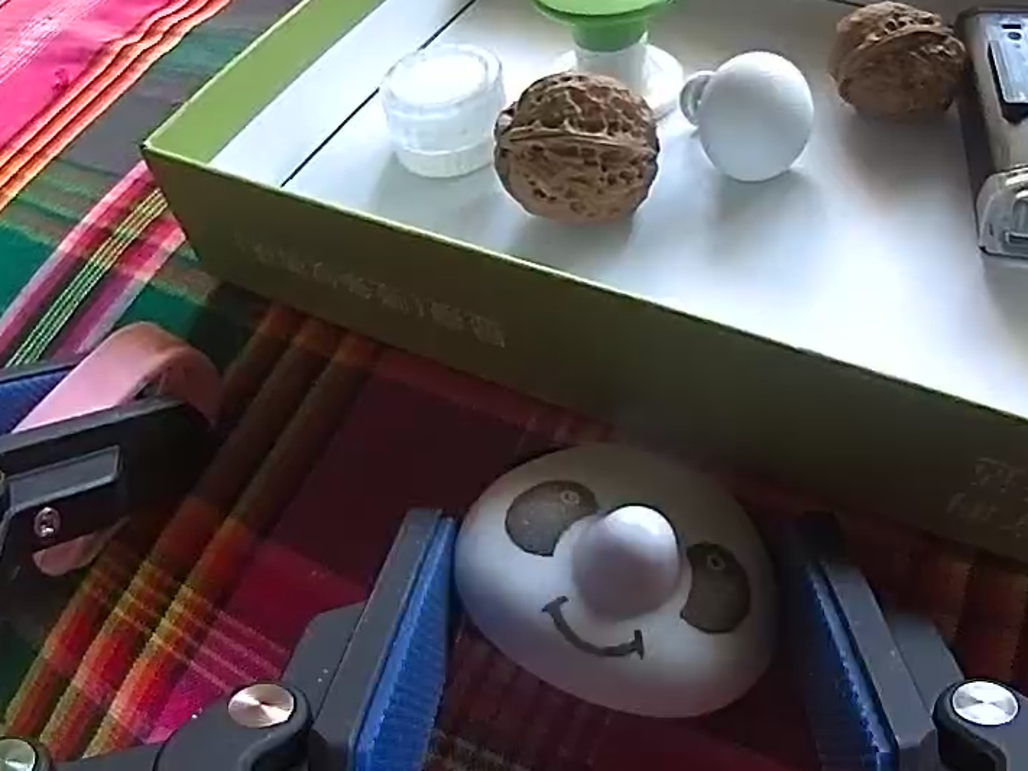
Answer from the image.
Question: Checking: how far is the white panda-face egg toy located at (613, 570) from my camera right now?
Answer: In camera coordinates, the white panda-face egg toy located at (613, 570) has a depth of 10.5 cm.

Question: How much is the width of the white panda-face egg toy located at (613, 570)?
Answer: The breadth of the white panda-face egg toy located at (613, 570) is about 4.4 cm.

